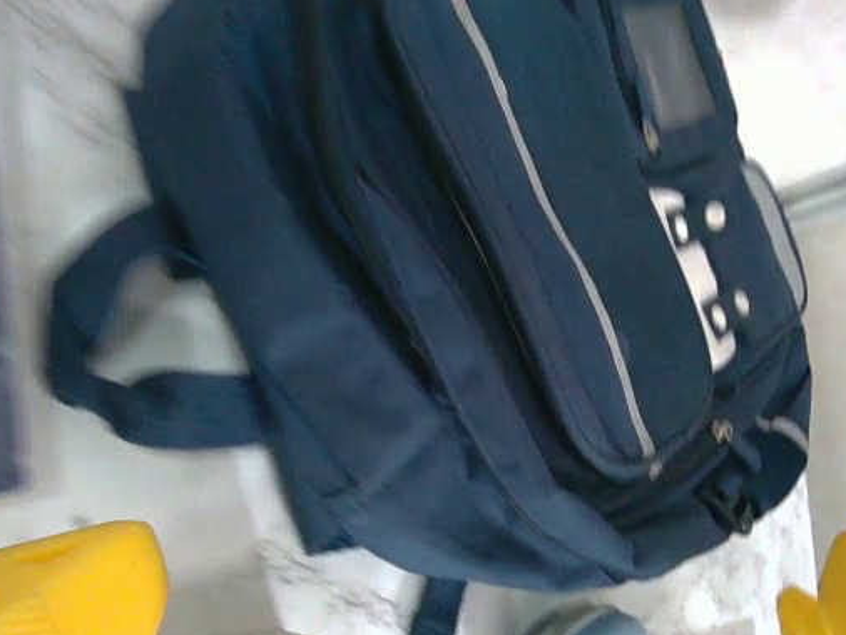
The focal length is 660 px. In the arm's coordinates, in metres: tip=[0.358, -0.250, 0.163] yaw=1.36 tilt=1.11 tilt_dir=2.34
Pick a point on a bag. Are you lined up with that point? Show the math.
Bag: at (467, 203)
Where the gripper would land, going straight down: (117, 562)
Offset right in the picture ≈ 0.071 m
Offset up in the picture ≈ 0.125 m
Picture right, in the arm's axes = (cos(yaw), sin(yaw)) = (cos(1.36), sin(1.36)) = (0.209, 0.978)
Picture up, in the arm's axes = (-sin(yaw), cos(yaw)) = (-0.978, 0.209)
Move = offset right × picture right + offset up × picture up = 0.071 × (0.209, 0.978) + 0.125 × (-0.978, 0.209) = (-0.107, 0.096) m
Goal = tip + move = (0.358, -0.250) + (-0.107, 0.096) = (0.251, -0.154) m
Length of the move = √((-0.107)² + 0.096²) = 0.144 m
Lined up (within 0.02 m)? 0.144 ≥ 0.02, so no
